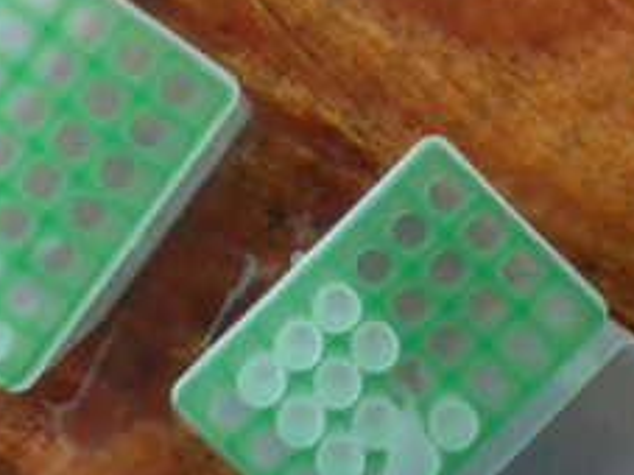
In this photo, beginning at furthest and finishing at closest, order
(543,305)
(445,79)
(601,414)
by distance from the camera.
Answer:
1. (445,79)
2. (601,414)
3. (543,305)

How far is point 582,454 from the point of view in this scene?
48.4cm

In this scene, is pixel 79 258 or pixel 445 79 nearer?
pixel 79 258

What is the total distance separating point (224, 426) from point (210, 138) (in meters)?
0.09

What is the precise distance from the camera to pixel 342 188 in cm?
53.9

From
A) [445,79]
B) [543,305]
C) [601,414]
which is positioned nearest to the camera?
[543,305]

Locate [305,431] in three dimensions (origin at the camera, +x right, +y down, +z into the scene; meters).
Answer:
(-0.003, 0.060, 0.398)

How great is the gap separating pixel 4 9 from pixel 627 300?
0.938ft

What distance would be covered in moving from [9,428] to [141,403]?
0.182ft

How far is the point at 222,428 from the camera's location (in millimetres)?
414

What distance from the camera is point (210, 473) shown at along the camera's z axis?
1.797ft

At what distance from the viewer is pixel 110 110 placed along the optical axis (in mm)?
409

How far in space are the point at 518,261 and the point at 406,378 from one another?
0.05m

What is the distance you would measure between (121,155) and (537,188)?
202 millimetres

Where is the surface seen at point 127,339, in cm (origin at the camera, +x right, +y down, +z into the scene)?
(-8.0, 4.3, 54.5)

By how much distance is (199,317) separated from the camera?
1.784 feet

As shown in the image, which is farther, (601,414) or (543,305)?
(601,414)

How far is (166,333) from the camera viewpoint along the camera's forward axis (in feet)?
1.79

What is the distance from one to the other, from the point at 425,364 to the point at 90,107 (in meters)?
0.14

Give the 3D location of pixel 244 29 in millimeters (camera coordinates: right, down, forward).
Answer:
(-31, -88, 536)

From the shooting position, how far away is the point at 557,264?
0.41 meters

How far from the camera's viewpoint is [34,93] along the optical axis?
16.06 inches
